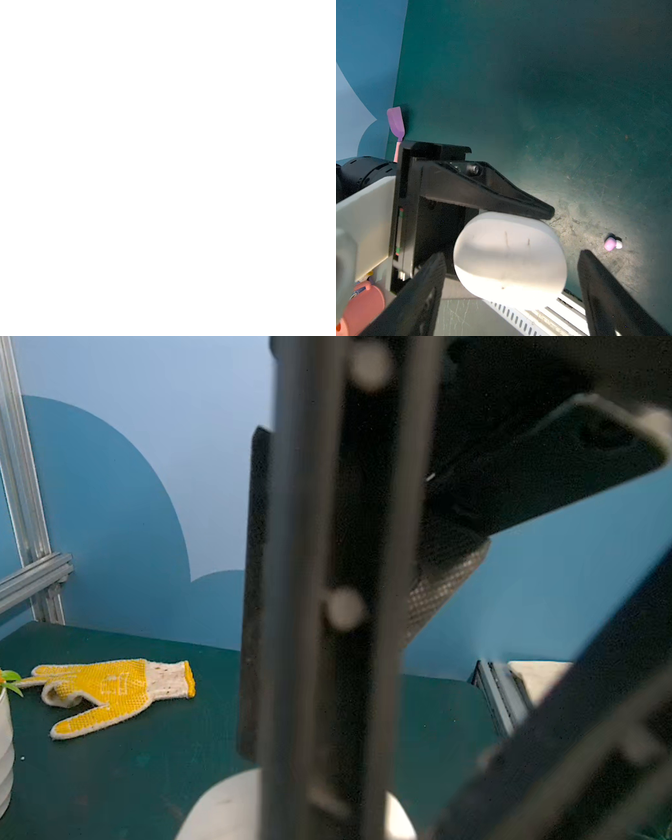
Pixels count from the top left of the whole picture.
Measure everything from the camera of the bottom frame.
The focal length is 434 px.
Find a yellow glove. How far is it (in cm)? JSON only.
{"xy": [118, 689], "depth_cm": 55.5}
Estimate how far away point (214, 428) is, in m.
0.596
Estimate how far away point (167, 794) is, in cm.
43.6
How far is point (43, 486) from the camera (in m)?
0.669
